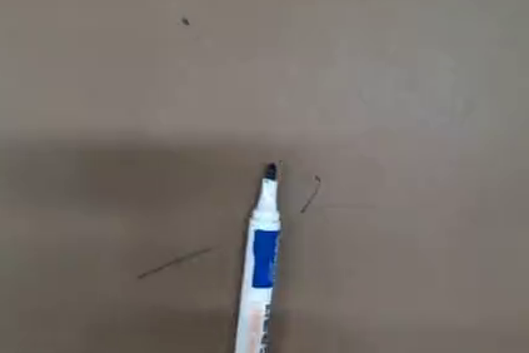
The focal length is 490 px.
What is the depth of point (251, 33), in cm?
21.8
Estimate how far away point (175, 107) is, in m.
0.226
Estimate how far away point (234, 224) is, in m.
0.239
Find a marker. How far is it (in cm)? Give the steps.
Pixel: (264, 222)
Edge pixels: (240, 296), (271, 300)
Span in the image = sqrt((271 - 240)^2 + (300 - 296)^2) = 31 px
Physical span: about 1.5 cm
Depth = focal length * physical span / span in the image = 490 * 1.5 / 31 = 23.7 cm
